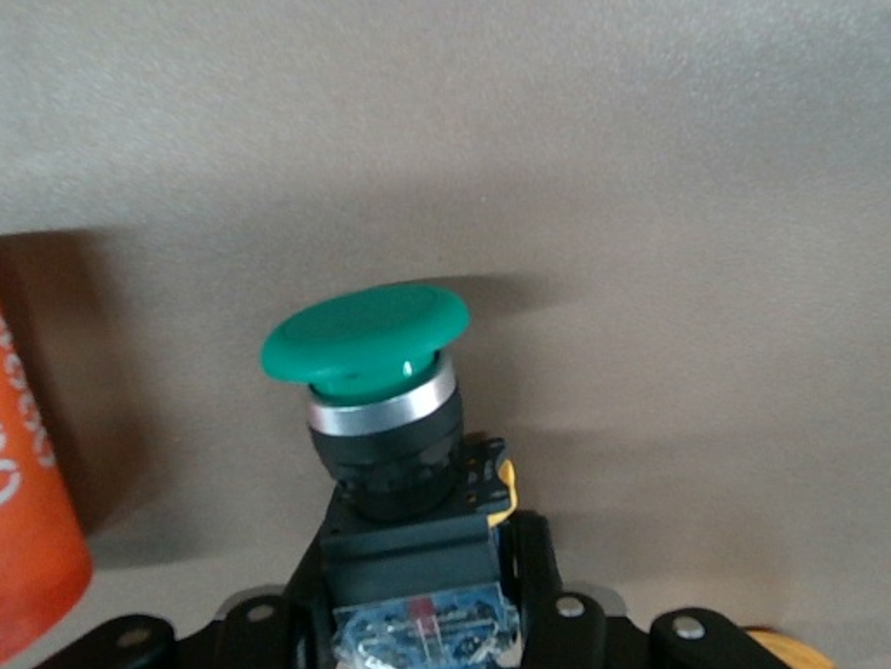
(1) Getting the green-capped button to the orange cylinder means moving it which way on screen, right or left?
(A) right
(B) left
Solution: (B)
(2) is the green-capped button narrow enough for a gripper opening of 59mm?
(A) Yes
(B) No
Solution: (A)
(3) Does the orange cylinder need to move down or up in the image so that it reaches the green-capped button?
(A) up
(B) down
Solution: (A)
